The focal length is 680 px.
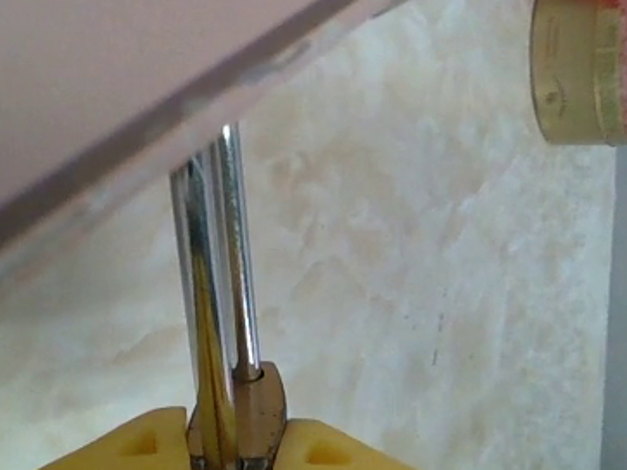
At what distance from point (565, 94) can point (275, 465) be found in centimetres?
32.1

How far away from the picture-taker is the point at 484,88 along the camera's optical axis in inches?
12.11

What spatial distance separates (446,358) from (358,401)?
0.073 meters

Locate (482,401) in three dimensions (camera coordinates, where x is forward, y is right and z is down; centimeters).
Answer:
(32.8, 7.7, 7.7)

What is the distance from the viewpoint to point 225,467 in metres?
0.081

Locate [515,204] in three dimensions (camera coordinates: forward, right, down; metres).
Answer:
(0.351, 0.099, -0.015)

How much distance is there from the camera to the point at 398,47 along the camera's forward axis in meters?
0.237

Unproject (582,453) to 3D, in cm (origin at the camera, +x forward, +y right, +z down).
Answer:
(50.3, 18.6, 15.2)

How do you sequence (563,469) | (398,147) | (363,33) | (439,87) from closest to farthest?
1. (363,33)
2. (398,147)
3. (439,87)
4. (563,469)

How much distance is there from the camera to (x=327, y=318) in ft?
0.687

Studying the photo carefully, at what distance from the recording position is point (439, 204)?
0.897 ft

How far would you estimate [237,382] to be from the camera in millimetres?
90

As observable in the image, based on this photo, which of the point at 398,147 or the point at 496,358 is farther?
the point at 496,358

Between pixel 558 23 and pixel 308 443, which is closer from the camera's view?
pixel 308 443

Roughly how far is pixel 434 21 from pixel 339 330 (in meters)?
0.125

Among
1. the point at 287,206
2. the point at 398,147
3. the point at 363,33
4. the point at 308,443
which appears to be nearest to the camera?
the point at 308,443

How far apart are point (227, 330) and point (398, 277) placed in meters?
0.166

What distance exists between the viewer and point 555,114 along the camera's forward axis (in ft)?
1.202

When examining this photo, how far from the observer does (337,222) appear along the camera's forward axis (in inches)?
8.30

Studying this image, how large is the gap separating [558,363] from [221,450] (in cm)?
39.3

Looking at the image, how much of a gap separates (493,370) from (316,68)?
19.9 cm

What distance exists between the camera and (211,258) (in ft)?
0.284
